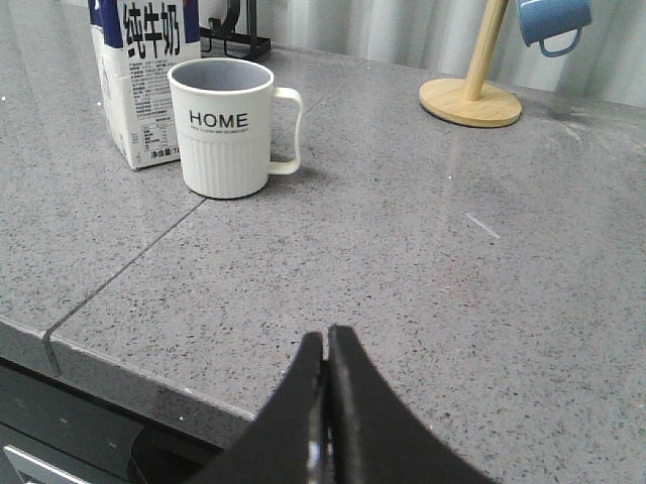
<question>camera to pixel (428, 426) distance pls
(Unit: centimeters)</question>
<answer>26.3</answer>
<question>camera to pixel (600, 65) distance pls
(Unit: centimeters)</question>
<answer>75.1</answer>
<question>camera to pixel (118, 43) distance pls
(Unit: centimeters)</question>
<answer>38.9</answer>
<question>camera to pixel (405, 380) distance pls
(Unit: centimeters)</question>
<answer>28.5</answer>
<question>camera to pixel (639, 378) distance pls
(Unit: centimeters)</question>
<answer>29.9</answer>
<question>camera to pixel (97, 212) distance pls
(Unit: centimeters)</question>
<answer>39.8</answer>
